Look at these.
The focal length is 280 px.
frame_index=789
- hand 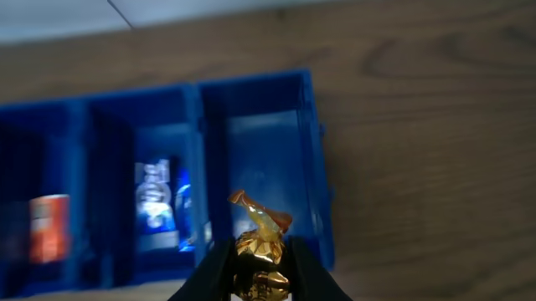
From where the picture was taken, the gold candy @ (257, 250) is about 83mm away.
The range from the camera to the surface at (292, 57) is 323mm.
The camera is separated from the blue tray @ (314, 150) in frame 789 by 216mm.
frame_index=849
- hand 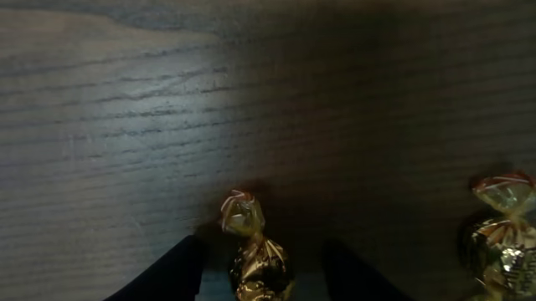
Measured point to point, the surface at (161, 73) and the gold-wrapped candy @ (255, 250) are 65mm apart.
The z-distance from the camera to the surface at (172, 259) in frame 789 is 269mm.
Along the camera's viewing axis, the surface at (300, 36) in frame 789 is 328mm out.
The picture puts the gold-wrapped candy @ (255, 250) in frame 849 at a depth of 85mm.
